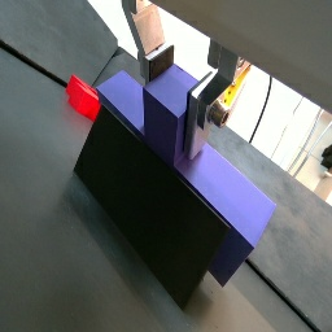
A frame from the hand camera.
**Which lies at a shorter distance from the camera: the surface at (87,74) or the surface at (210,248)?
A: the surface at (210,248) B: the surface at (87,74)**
A

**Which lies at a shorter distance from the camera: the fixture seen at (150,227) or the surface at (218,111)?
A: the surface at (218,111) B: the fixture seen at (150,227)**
A

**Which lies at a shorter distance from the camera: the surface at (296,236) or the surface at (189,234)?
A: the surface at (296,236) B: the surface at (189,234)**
B

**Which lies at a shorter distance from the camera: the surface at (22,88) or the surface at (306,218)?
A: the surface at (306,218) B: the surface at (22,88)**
B

